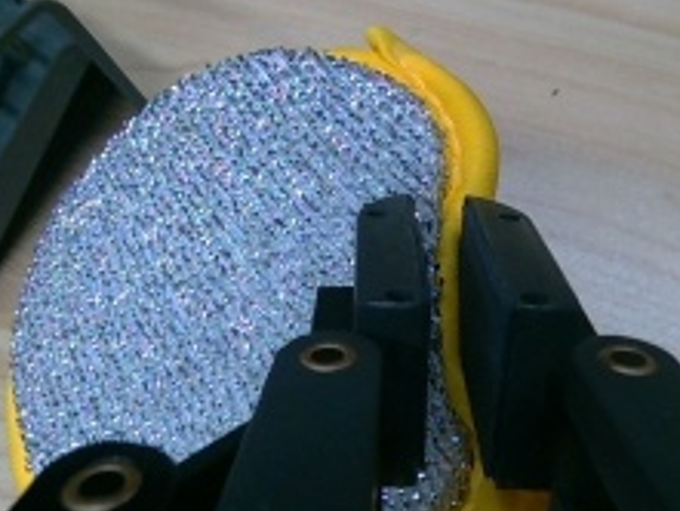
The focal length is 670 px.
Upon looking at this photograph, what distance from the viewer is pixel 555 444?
75mm

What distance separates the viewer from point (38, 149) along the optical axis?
0.684 feet

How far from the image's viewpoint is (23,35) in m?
0.20

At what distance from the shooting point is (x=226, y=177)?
11.5 centimetres

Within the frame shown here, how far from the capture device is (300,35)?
0.23m

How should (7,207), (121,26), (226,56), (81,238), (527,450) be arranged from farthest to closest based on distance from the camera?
1. (121,26)
2. (226,56)
3. (7,207)
4. (81,238)
5. (527,450)

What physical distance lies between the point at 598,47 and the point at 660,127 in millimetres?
34

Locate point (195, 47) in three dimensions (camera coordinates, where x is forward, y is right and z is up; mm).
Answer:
(243, -52, 75)

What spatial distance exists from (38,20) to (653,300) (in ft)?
0.62

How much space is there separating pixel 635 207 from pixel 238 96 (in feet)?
0.37

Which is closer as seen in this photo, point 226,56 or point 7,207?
point 7,207

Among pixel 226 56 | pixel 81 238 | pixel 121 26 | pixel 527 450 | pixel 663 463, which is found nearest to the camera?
pixel 663 463

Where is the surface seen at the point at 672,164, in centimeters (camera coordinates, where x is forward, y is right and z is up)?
(17.7, 9.1, 2.5)

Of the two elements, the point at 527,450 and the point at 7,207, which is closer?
the point at 527,450

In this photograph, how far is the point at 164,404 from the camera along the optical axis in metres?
0.11

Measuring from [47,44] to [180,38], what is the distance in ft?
0.19

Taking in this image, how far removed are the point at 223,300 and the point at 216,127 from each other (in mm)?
32

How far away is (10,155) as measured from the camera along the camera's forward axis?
0.20m

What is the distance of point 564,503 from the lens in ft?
0.23

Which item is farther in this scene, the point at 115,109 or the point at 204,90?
the point at 115,109

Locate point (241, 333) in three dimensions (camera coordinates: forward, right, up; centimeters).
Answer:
(10.4, -1.5, -1.2)

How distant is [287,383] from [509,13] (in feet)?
0.59

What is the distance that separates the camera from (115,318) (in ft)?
0.38
